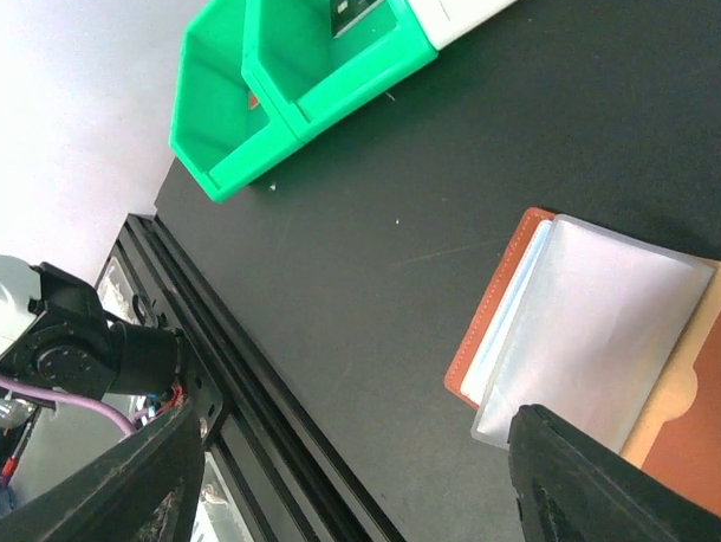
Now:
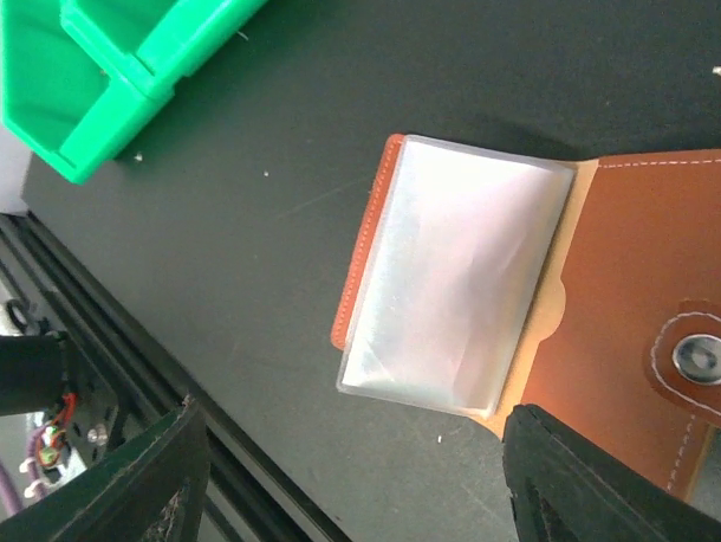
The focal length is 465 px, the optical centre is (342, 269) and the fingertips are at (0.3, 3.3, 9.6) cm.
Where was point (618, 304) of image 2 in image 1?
out of view
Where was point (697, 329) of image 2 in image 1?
out of view
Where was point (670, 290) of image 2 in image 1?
out of view
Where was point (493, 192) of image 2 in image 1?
[633, 276]
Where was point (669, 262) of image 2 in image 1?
out of view
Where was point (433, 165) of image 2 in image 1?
[577, 243]
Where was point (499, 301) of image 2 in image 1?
[626, 379]
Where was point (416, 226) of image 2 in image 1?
[555, 296]
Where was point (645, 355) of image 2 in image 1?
out of view
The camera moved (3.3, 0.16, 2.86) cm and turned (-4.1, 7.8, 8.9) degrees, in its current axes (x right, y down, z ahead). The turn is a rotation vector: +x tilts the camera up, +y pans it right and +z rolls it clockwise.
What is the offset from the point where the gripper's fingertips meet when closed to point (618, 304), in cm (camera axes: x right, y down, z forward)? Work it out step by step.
In image 1: out of view, so can't triangulate
Depth by eye ~ 12.8 cm
Right of the camera = (x - centre x) * depth / focal length = (618 - 342) * 12.8 / 465 = 7.6 cm
Down from the camera = (y - centre y) * depth / focal length = (304 - 269) * 12.8 / 465 = 1.0 cm
Offset = (right, down, depth) - fingertips = (7.6, 1.0, 12.8) - (0.3, 3.3, 9.6) = (7.3, -2.3, 3.2) cm
Would the fingertips close on that exact spot? no
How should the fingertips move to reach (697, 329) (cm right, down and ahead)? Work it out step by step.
In image 1: out of view, so can't triangulate
Depth by eye ~ 10.7 cm
Right of the camera = (x - centre x) * depth / focal length = (697 - 342) * 10.7 / 465 = 8.2 cm
Down from the camera = (y - centre y) * depth / focal length = (329 - 269) * 10.7 / 465 = 1.4 cm
Offset = (right, down, depth) - fingertips = (8.2, 1.4, 10.7) - (0.3, 3.3, 9.6) = (7.9, -1.9, 1.1) cm
Would the fingertips close on that exact spot? no
